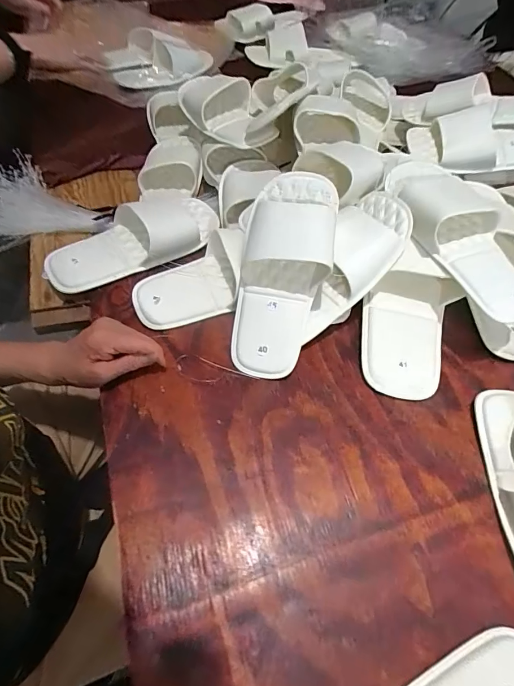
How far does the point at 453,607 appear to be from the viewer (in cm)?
32.4

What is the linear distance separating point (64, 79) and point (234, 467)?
850 mm

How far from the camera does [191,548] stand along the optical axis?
1.110 ft

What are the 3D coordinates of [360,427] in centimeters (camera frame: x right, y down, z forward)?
(11.1, 9.1, 41.1)

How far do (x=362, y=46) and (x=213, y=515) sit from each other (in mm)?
1106

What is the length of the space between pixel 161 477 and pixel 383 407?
24.7 centimetres

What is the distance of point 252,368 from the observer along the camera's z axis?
0.436 meters

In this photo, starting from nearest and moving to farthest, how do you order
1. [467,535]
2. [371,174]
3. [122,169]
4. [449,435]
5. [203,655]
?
[203,655]
[467,535]
[449,435]
[371,174]
[122,169]

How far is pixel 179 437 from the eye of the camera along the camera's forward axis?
393 mm

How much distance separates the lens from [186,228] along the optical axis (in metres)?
0.505

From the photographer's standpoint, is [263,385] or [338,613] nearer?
[338,613]

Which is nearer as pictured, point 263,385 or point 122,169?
point 263,385

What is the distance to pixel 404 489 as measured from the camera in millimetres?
378

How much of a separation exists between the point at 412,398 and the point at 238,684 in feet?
1.005

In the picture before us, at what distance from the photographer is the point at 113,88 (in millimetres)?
807

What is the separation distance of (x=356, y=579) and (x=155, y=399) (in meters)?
0.258

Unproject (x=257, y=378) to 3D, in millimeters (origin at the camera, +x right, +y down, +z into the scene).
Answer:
(1, 41, 437)

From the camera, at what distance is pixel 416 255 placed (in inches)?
17.82

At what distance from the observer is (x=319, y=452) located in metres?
0.392

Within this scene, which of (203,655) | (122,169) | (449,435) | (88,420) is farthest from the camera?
(122,169)

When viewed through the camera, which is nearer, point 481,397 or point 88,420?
point 481,397

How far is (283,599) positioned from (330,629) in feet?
0.139

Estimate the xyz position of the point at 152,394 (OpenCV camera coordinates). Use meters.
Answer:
(-0.114, 0.056, 0.420)
